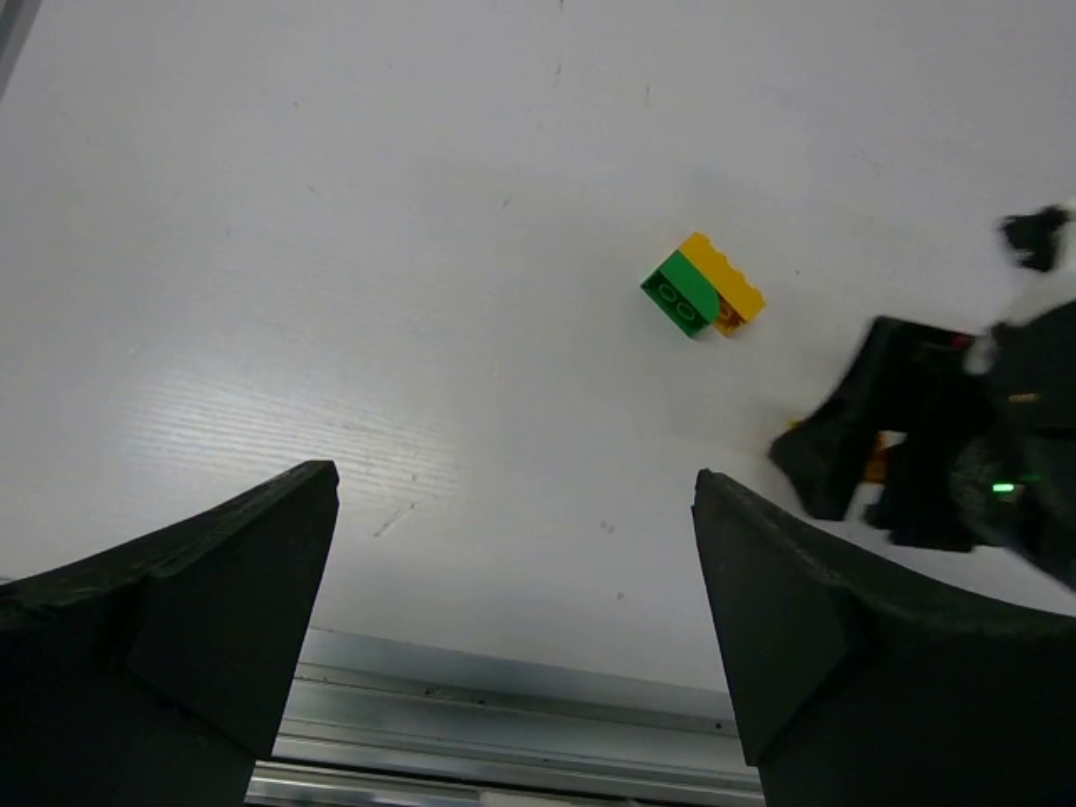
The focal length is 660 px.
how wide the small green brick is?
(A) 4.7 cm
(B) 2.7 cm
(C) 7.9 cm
A
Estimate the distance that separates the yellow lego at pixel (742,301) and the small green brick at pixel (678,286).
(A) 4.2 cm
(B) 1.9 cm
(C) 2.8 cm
A
